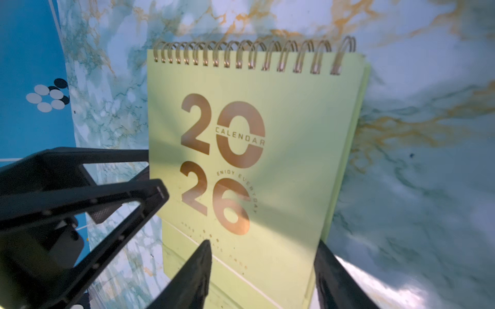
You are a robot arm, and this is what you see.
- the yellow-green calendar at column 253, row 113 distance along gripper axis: 34 mm
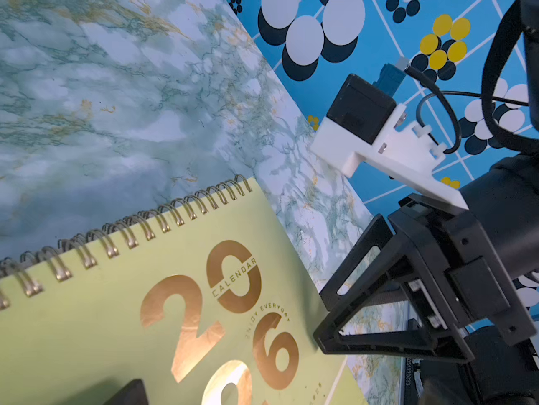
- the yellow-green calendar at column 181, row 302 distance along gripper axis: 39 mm
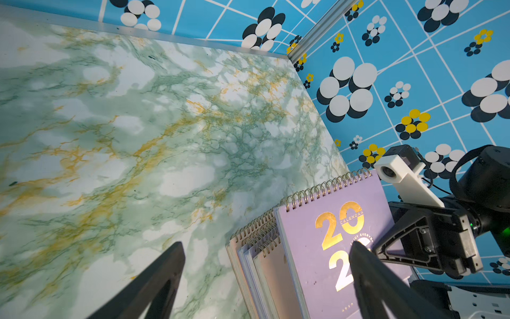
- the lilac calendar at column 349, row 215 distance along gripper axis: 105 mm
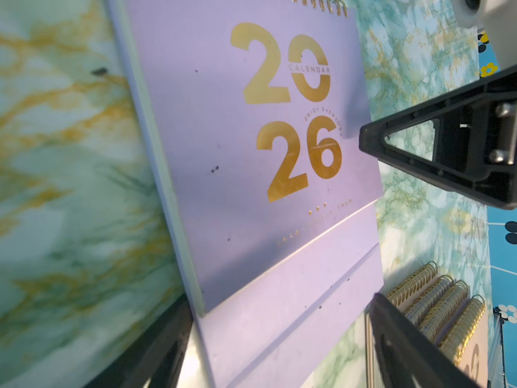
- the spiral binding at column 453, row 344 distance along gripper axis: 41 mm
